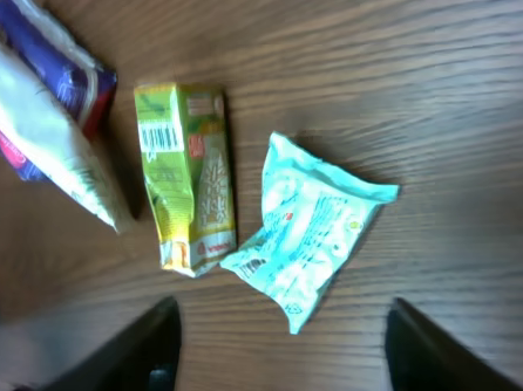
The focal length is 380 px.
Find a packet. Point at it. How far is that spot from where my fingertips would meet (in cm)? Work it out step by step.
Where the fingertips would meet: at (280, 317), depth: about 9.5 cm
Packet: at (320, 204), depth: about 23.5 cm
Forward = object depth - fingertip depth = 23.5 - 9.5 = 14.0 cm
Right of the fingertips: about 2.4 cm
Down from the fingertips: about -1.9 cm
Total distance = sqrt(forward^2 + right^2 + down^2) = sqrt(14.0^2 + 2.4^2 + (-1.9)^2) = 14.3 cm
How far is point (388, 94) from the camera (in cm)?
23.3
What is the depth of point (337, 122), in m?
0.252
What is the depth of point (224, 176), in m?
0.284
